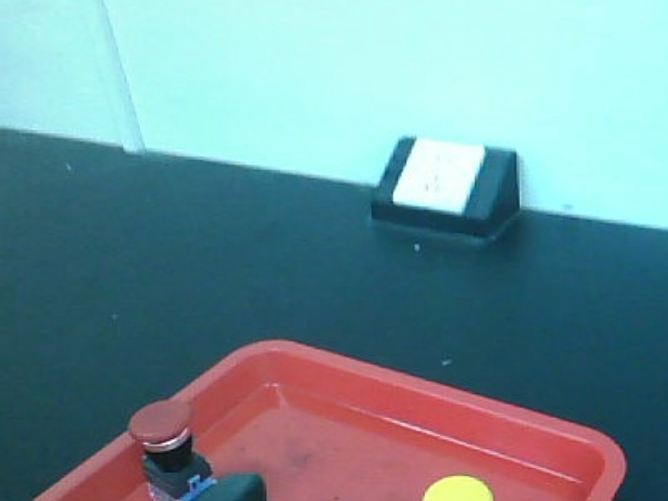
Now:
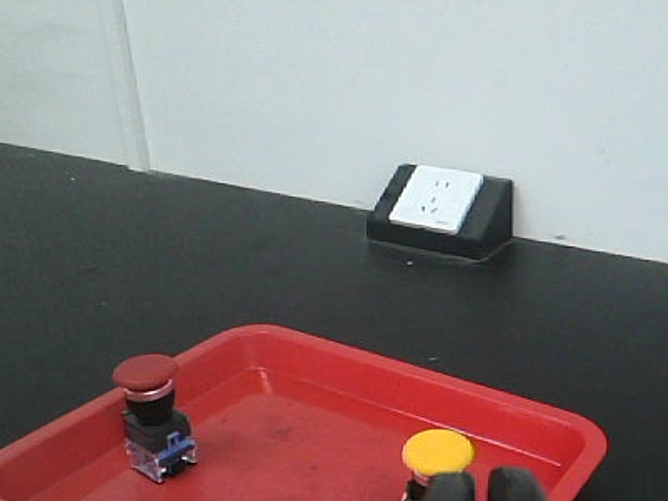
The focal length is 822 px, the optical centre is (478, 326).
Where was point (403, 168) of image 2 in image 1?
[403, 143]
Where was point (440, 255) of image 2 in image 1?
[447, 236]
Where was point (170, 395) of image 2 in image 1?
[188, 441]
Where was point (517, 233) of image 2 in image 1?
[524, 205]
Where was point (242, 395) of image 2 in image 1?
[259, 412]
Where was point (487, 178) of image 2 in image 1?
[489, 151]
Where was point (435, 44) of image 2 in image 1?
[428, 12]
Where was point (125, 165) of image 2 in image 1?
[118, 145]
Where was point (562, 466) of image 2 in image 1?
[583, 486]
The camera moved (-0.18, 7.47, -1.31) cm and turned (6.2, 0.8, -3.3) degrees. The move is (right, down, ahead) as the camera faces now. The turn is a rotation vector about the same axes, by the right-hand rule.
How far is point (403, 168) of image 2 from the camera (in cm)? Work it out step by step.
Same point in image 1: (403, 143)
Lens distortion: small
Without the rotation = (403, 143) rotated by (-6.2, -0.8, 3.3) degrees = (401, 230)
Parallax in y = 230 - 168 = 62 px
Pixels from centre = 230 - 326 = -96 px
Depth = (focal length × move down - pixels from centre × move ahead) / parallax = (822 × 7.47 - (-96) × (-1.31)) / 62 = (6140.34 - 125.76) / 62 = 6014.58 / 62 = 97.0 cm
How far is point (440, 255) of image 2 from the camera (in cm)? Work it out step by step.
Same point in image 1: (447, 236)
Lens distortion: small
Without the rotation = (447, 236) rotated by (-6.2, -0.8, 3.3) degrees = (438, 323)
Parallax in y = 323 - 255 = 68 px
Pixels from centre = 323 - 326 = -3 px
Depth = (focal length × move down - pixels from centre × move ahead) / parallax = (822 × 7.47 - (-3) × (-1.31)) / 68 = (6140.34 - 3.93) / 68 = 6136.41 / 68 = 90.2 cm
